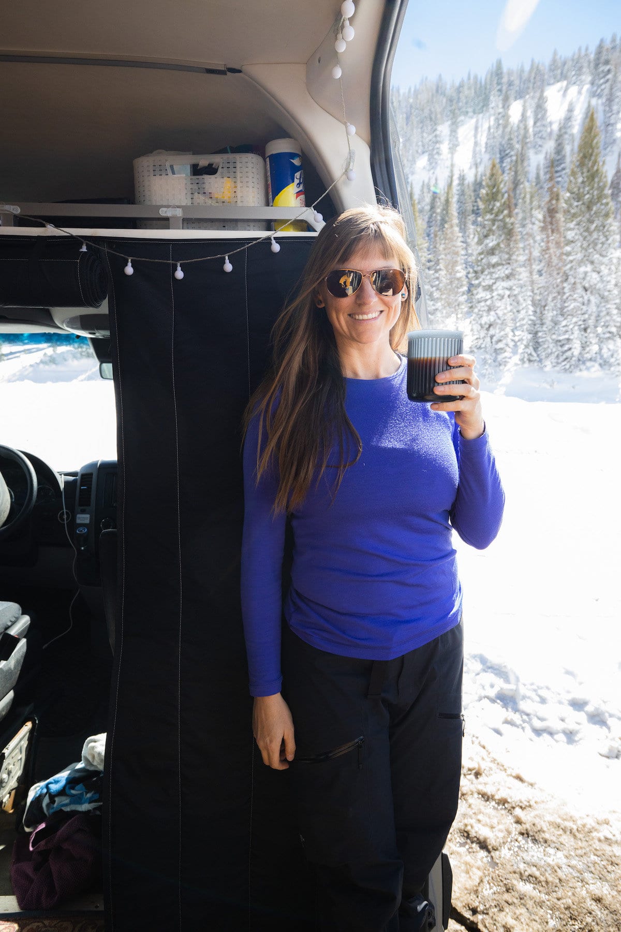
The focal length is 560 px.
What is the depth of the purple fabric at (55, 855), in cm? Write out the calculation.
Opposite edges: (55, 813), (55, 908)
Real span ≈ 29.8 cm
Span in pixels = 908 - 813 = 95 px
Depth = focal length × real span / span in pixels = 560 × 29.8 / 95 = 175.7 cm
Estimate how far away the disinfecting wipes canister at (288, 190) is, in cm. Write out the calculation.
Opposite edges: (281, 138), (289, 231)
Real span ≈ 28.3 cm
Span in pixels = √((289 - 281)² + (231 - 138)²) = 93 px
Depth = focal length × real span / span in pixels = 560 × 28.3 / 93 = 170.4 cm
